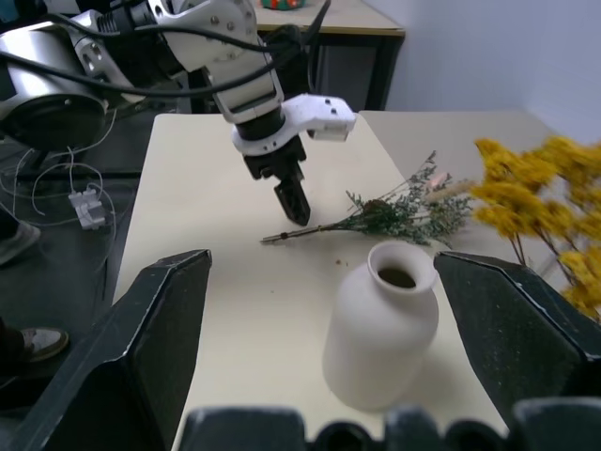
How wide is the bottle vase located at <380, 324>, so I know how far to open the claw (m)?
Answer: Close to 0.077 m.
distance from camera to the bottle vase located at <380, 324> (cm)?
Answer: 25.7 cm.
